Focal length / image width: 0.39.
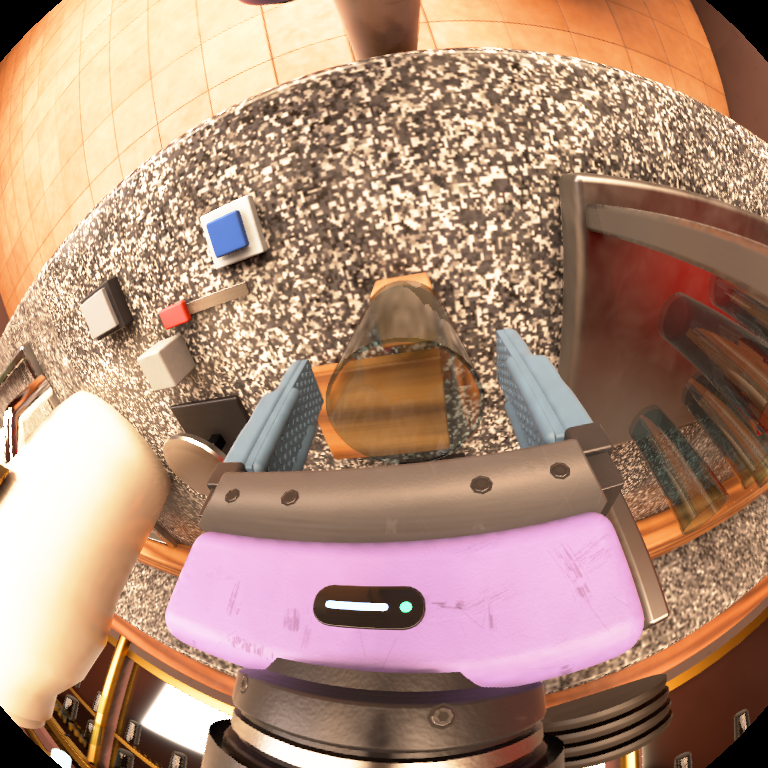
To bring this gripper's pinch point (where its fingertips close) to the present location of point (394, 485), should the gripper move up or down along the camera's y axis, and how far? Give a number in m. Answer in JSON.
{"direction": "down", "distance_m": 0.030}

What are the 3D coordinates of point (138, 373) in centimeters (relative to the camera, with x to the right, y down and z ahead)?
(-37.8, -1.6, 35.7)

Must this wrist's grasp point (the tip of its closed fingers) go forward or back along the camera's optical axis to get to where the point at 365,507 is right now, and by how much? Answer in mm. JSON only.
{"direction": "back", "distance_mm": 93}

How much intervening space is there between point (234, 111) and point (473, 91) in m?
0.220

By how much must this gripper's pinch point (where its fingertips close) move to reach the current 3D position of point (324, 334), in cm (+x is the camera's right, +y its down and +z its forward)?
(-7.2, -4.3, 15.6)

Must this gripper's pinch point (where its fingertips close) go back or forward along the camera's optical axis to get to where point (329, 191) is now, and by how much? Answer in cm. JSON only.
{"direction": "forward", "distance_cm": 7.6}

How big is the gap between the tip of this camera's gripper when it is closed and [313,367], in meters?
0.196

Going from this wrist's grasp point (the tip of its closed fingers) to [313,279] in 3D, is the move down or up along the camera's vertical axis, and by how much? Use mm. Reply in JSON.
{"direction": "up", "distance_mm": 93}

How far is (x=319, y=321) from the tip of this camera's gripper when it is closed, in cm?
17.6

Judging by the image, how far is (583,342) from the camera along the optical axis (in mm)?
248

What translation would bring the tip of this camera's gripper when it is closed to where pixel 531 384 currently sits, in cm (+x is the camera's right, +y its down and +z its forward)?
(4.2, 0.8, -5.6)

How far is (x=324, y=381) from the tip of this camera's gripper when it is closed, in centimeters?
17.8

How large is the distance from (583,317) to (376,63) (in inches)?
11.82

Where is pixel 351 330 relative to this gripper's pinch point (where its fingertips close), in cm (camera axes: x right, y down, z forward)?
(-4.3, -4.6, 15.2)

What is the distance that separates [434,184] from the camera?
220 millimetres

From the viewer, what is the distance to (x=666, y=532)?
444 mm

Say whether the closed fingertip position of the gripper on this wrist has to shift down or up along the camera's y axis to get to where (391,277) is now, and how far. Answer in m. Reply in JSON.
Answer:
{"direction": "up", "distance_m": 0.092}

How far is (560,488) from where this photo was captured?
5.2cm

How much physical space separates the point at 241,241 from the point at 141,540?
1.868 feet

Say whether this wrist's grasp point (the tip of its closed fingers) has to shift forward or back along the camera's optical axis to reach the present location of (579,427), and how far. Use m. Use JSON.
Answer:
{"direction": "back", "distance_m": 0.080}
